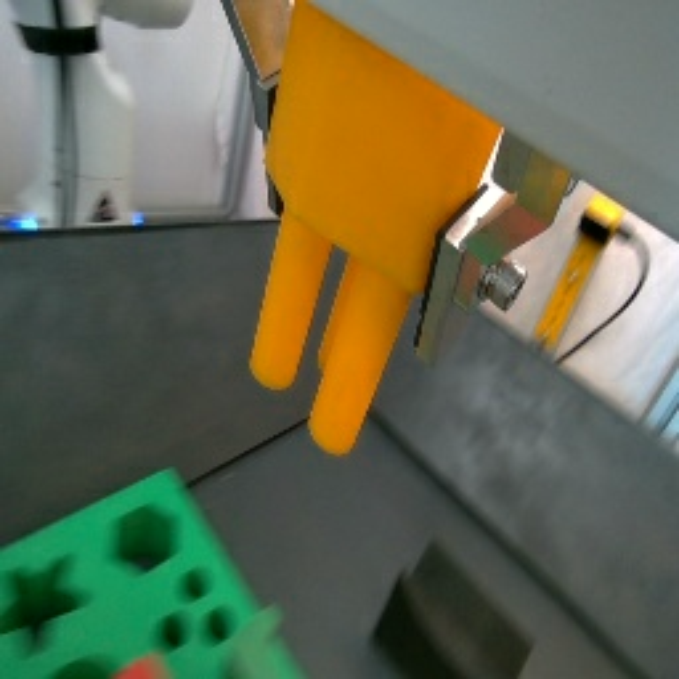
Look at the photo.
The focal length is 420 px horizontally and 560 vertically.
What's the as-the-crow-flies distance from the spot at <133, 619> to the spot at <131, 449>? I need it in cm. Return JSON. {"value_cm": 14.1}
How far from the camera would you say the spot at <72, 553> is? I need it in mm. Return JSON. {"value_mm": 309}
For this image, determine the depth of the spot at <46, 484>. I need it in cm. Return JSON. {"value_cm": 34.9}
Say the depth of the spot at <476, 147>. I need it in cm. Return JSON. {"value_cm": 10.7}
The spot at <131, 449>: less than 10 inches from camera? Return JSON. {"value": false}
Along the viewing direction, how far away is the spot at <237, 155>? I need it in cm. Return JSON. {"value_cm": 103.6}
